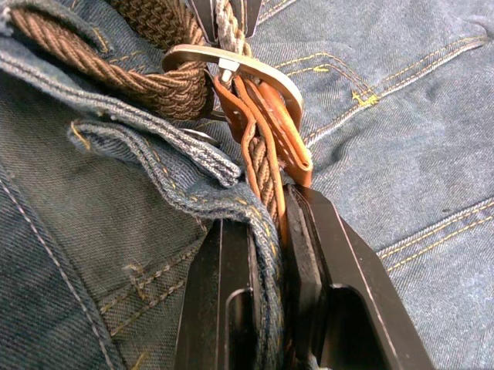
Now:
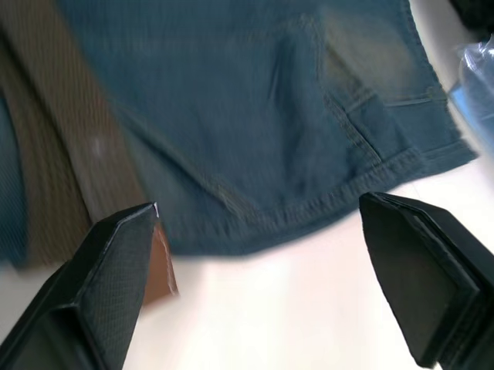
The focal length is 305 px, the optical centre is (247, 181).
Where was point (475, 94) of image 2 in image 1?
out of view
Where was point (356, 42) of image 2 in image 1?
out of view
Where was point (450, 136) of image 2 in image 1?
out of view
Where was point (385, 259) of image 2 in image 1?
on the gripper
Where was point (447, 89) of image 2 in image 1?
out of view
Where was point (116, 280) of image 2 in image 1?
on the gripper
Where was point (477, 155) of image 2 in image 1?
out of view
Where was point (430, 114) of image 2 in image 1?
out of view
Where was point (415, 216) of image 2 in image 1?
on the gripper
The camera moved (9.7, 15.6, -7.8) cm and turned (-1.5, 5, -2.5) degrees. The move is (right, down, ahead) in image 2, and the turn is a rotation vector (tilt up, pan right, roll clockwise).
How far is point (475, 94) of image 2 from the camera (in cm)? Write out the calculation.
Match in image 1: out of view, so can't triangulate
Depth by eye ≈ 39.0 cm
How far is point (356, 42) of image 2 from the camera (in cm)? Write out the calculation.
Match in image 1: out of view, so can't triangulate
Depth by eye ≈ 32.3 cm
